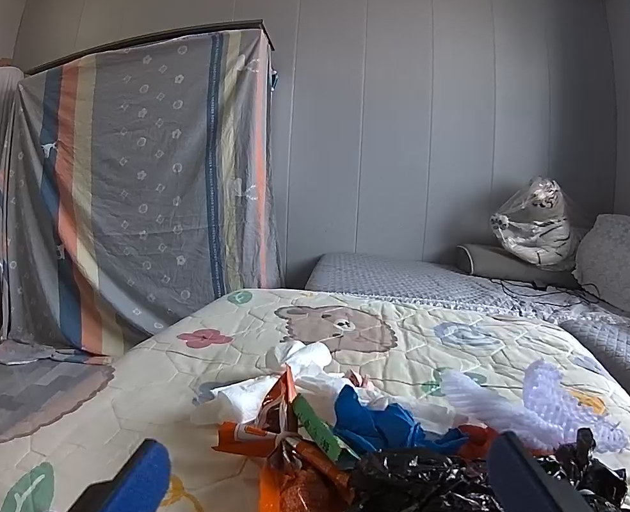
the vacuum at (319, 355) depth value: no vacuum in view
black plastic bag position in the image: (429, 502)
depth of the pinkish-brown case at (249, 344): not in frame
